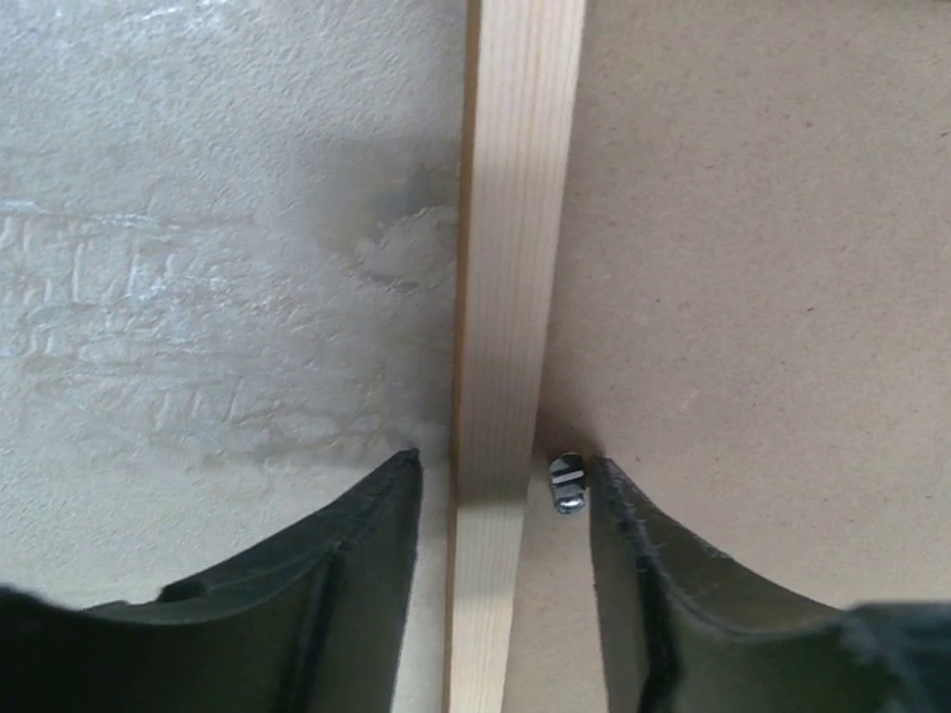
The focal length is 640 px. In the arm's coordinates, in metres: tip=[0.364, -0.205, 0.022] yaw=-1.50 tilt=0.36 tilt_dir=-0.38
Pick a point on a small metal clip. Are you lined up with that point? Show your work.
Small metal clip: at (569, 464)
Going straight down, the gripper lands at: (504, 466)
Gap right in the image ≈ 0.016 m
Gap up in the image ≈ -0.004 m
Image right, in the arm's axes = (cos(yaw), sin(yaw)) = (cos(-1.50), sin(-1.50)) = (0.071, -0.997)
Image up, in the arm's axes = (-sin(yaw), cos(yaw)) = (0.997, 0.071)
Move = gap right × image right + gap up × image up = 0.016 × (0.071, -0.997) + (-0.004) × (0.997, 0.071) = (-0.003, -0.016) m
New position = tip + move = (0.364, -0.205) + (-0.003, -0.016) = (0.361, -0.221) m
Length of the move = √((-0.003)² + (-0.016)²) = 0.016 m
Lined up (within 0.02 m)? 0.016 < 0.02, so yes
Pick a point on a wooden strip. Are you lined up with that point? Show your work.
Wooden strip: at (522, 30)
Going straight down, the gripper lands at: (504, 466)
Gap right in the image ≈ 0.002 m
Gap up in the image ≈ 0.091 m
Image right, in the arm's axes = (cos(yaw), sin(yaw)) = (cos(-1.50), sin(-1.50)) = (0.071, -0.997)
Image up, in the arm's axes = (-sin(yaw), cos(yaw)) = (0.997, 0.071)
Move = gap right × image right + gap up × image up = 0.002 × (0.071, -0.997) + 0.091 × (0.997, 0.071) = (0.091, 0.004) m
New position = tip + move = (0.364, -0.205) + (0.091, 0.004) = (0.455, -0.201) m
Length of the move = √(0.091² + 0.004²) = 0.091 m
Lined up (within 0.02 m)? 0.091 ≥ 0.02, so no
